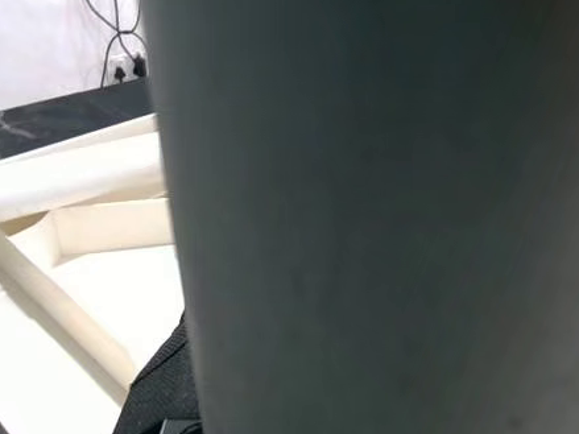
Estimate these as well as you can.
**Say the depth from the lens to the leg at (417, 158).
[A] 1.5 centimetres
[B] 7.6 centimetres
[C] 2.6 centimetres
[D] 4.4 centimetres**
D

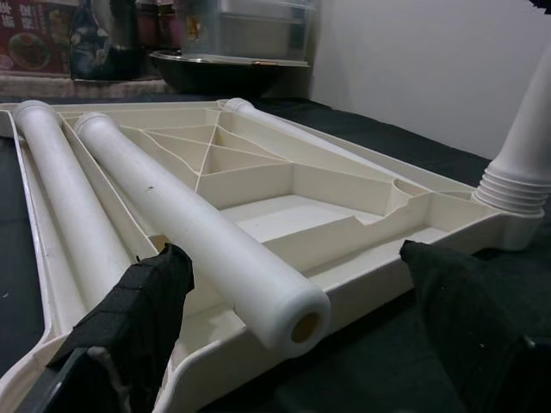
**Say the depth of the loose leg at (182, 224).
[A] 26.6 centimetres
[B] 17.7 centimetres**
B

